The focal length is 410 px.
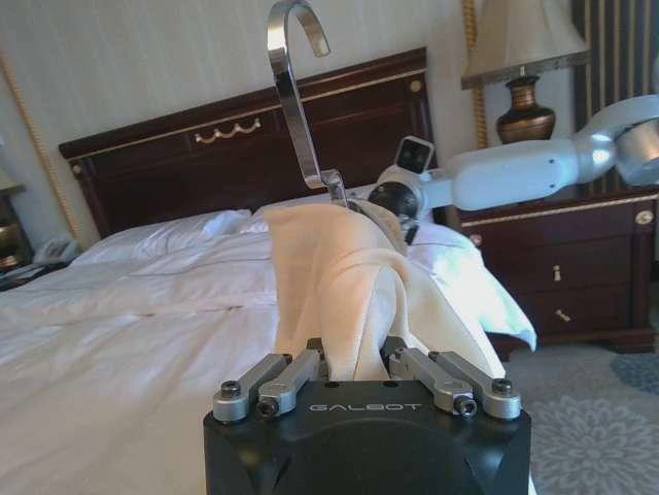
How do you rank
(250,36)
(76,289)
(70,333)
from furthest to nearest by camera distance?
1. (250,36)
2. (76,289)
3. (70,333)

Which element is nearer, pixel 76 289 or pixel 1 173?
pixel 76 289

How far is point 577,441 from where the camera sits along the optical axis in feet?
3.757

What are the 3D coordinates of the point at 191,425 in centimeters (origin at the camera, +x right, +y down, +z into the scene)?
(-22.1, 27.1, 63.5)

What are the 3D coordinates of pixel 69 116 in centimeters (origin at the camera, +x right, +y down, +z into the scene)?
(-142.5, -74.6, 219.0)

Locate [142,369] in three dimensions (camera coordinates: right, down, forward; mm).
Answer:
(-389, 240, 832)

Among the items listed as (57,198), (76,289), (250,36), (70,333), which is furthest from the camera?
(57,198)

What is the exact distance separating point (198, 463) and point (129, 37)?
212.6 cm

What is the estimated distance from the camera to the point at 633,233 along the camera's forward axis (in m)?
1.328

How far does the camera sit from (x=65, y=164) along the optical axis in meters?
2.289

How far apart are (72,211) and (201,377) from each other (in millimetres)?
2130

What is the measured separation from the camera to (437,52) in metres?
1.754

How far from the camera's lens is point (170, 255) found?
140.9cm

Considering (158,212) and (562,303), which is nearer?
(562,303)

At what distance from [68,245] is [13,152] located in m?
0.650

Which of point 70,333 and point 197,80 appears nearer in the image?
point 70,333

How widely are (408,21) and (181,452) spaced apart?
1812mm

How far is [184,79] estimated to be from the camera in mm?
2002

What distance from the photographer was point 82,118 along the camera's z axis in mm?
2177

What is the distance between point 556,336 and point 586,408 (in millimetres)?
295

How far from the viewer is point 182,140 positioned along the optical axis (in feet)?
6.769

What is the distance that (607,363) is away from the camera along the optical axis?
1.397 m

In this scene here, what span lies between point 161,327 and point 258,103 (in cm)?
127.3
